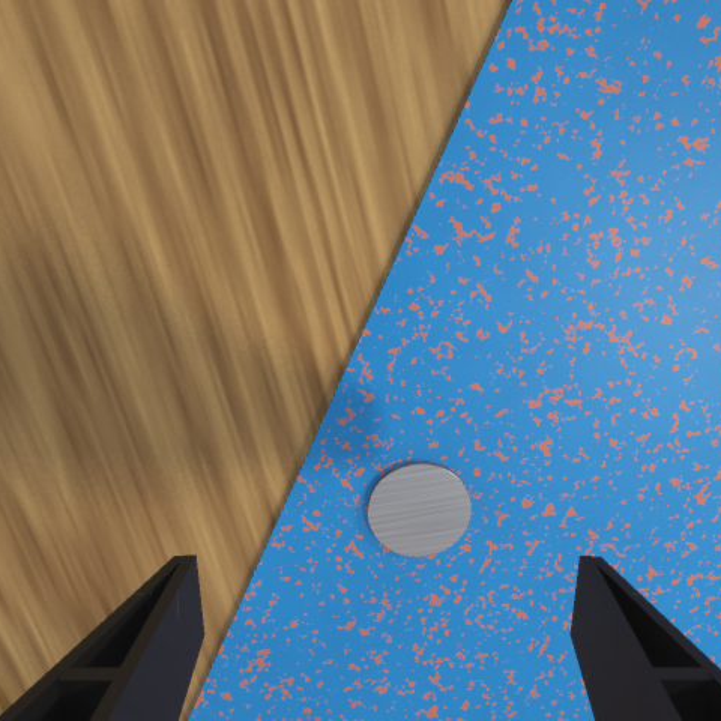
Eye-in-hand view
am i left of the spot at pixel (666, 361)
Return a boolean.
True
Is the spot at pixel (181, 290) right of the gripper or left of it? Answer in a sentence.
The answer is left.
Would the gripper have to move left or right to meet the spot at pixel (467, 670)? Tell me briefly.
Right, judging by the image.
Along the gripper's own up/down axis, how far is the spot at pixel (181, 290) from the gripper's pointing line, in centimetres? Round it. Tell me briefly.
Roughly 4 cm up.
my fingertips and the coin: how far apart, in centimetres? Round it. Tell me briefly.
About 5 cm from the coin.
